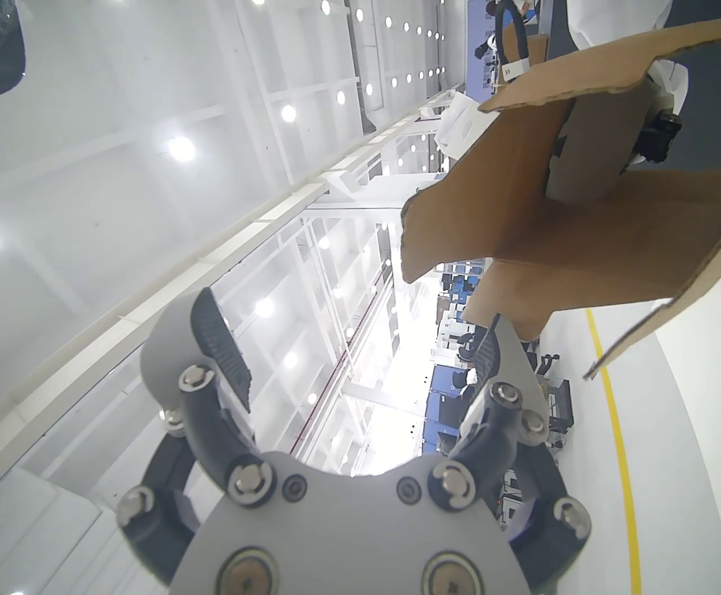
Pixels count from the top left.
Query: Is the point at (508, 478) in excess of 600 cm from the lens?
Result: No
